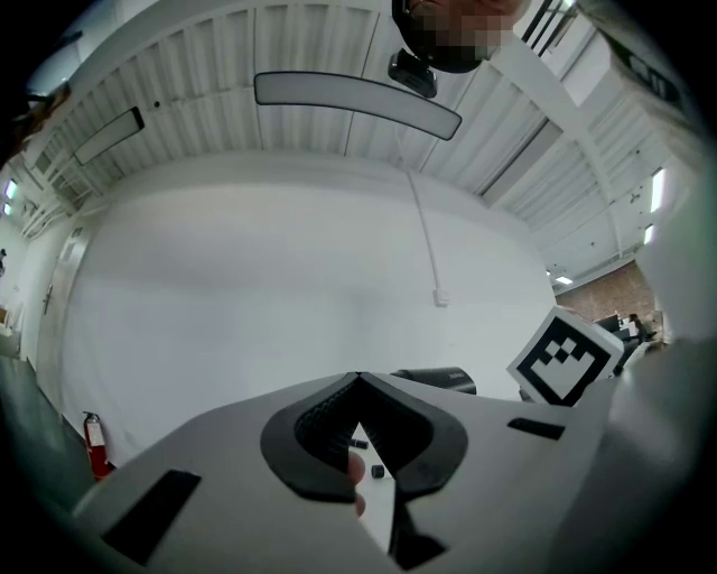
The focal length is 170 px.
1. Estimate depth: point (391, 311). Answer in a sentence.
I'd estimate 82.5 cm.
2. Along the viewing direction, how far away is point (276, 302)? Tell me briefly.
Close to 71.1 cm.
3. How far does the camera sit from point (290, 313)? Answer in a sentence.
Point (290, 313) sits about 71.1 cm away.
